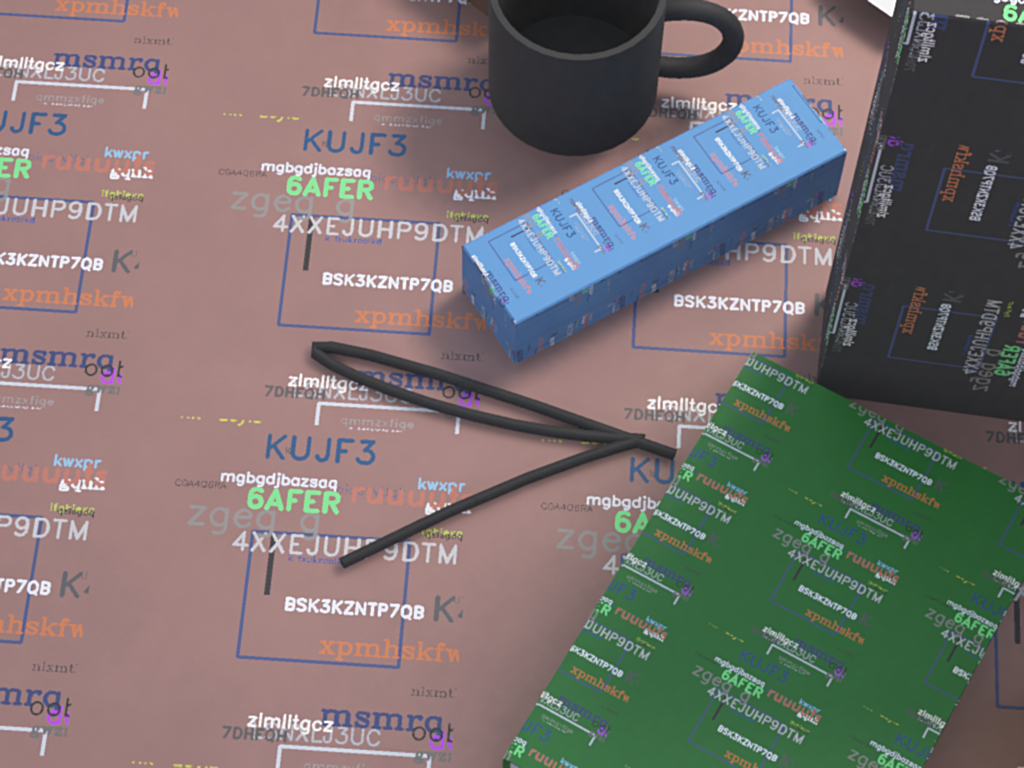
Query: How far is the mug located at 595,84 from where the picture was taken? Round it.
Result: Around 44 in
Query: depth of the box located at 651,220
Round it.
Result: Around 44 in
Query: What is the distance between the camera and the surface at 831,235? Round it.
Result: Around 46 in
Query: Between the surface at 915,591 and the box located at 651,220, what's the distance? Round it.
Result: Around 8 in
Query: Tell me the distance between the camera and the surface at 581,332. Round it.
Result: Around 45 in
